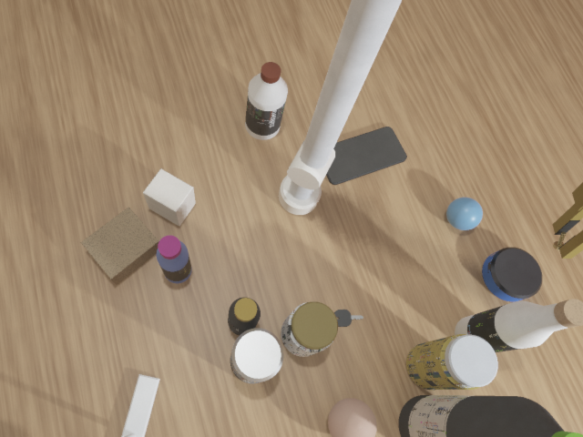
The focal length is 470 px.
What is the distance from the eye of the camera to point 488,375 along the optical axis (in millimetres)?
600

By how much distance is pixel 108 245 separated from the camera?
0.69 meters

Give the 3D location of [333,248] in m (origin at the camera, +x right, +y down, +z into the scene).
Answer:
(0.069, 0.051, 0.783)

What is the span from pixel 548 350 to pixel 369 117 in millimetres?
488

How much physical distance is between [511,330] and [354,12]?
0.45 meters

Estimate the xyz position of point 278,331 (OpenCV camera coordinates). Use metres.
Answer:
(-0.021, 0.175, 0.723)

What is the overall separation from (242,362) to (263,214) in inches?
10.92

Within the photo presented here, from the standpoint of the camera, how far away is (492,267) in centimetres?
77.6

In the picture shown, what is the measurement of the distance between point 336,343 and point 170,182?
1.169ft

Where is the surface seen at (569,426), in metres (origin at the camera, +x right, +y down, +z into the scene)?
(0.417, 0.313, 0.738)

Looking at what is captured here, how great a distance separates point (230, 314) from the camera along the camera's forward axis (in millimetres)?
642

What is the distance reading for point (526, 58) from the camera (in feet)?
3.23

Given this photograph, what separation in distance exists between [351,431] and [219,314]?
0.820 ft

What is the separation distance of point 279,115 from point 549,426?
55.3cm

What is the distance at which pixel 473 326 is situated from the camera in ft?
2.33

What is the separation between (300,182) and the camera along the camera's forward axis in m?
0.69

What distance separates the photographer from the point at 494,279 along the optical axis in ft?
2.53

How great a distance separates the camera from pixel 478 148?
0.89 meters
